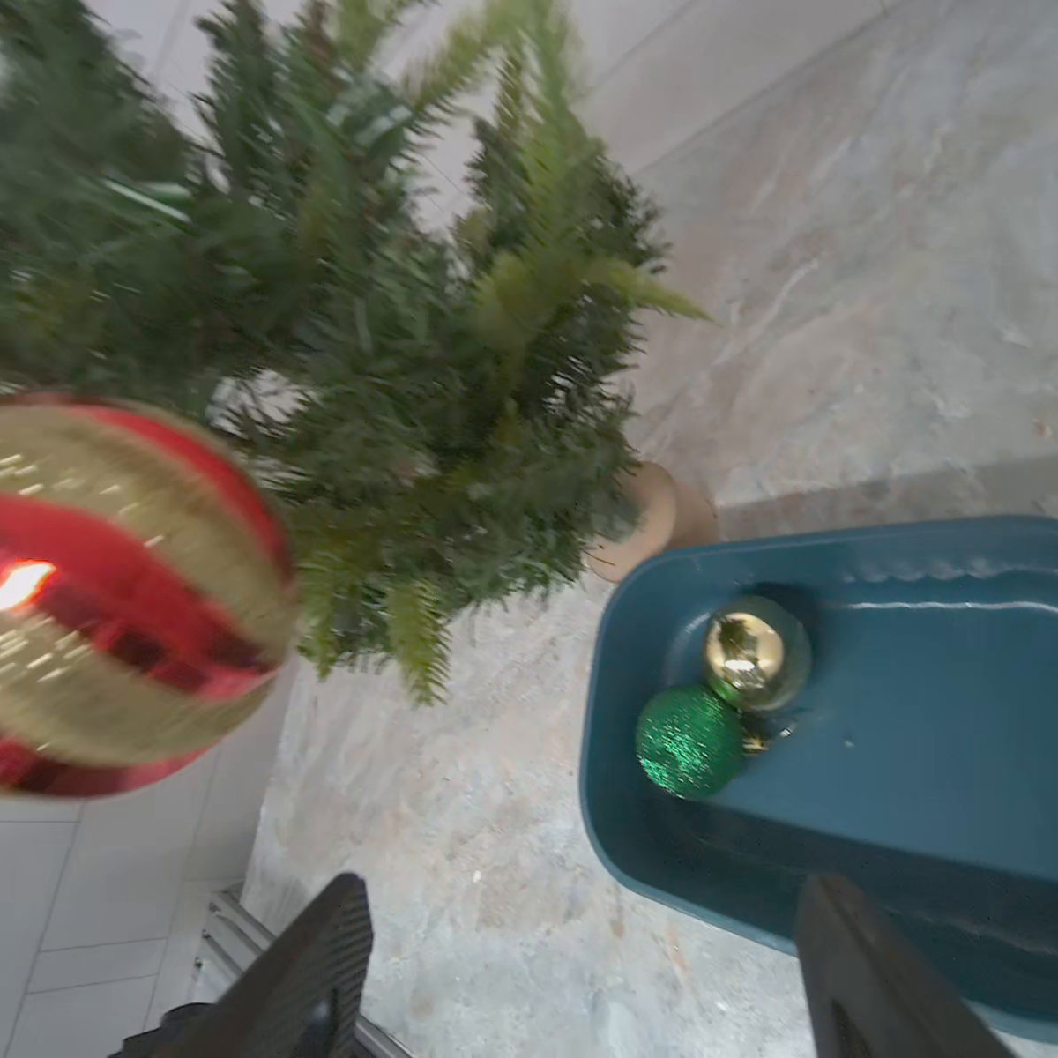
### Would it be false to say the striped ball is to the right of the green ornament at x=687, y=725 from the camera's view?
yes

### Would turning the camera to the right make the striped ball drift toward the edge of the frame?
yes

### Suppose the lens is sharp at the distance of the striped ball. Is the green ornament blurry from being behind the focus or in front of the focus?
behind the focus

